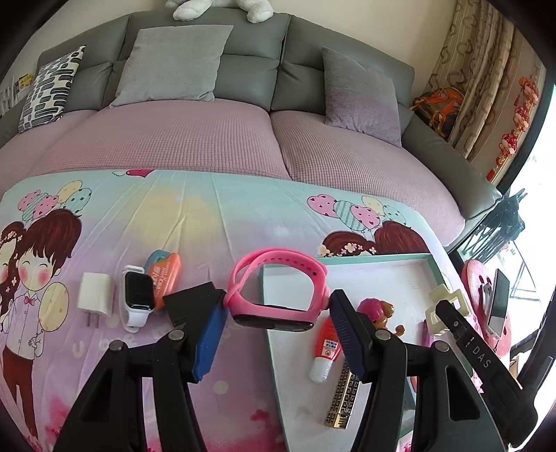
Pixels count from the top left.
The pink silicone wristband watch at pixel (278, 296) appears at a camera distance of 9.1 inches.
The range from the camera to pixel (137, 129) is 15.9 inches.
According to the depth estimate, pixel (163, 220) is 10.1 inches from the camera.
